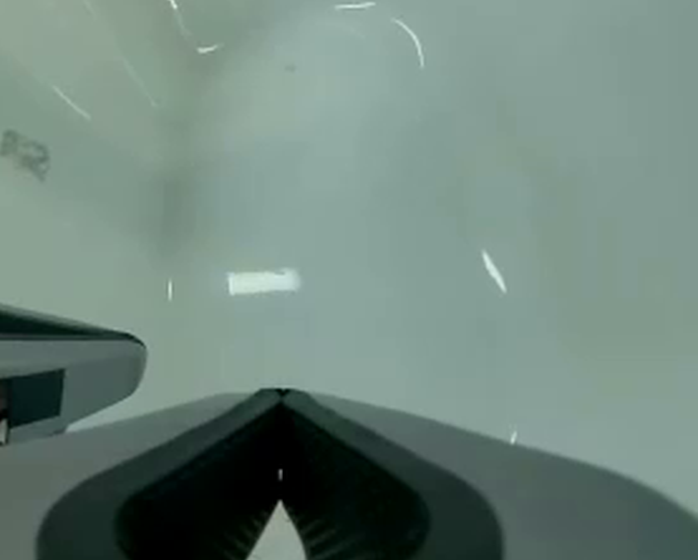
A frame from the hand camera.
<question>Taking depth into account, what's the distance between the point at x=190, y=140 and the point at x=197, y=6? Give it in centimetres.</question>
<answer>In the real scene, the point at x=190, y=140 and the point at x=197, y=6 are separated by 25.0 cm, point to point.</answer>
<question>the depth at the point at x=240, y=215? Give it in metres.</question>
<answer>In this image, the depth of the point at x=240, y=215 is roughly 0.483 m.</answer>
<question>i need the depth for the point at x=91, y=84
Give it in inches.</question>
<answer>Looking through the camera, the point at x=91, y=84 is about 15.4 in away.</answer>
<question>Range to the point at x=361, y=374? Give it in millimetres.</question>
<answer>The point at x=361, y=374 lies at roughly 392 mm from the camera.</answer>
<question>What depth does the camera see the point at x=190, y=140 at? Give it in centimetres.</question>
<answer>From the viewpoint of this photo, the point at x=190, y=140 is 54.8 cm away.</answer>
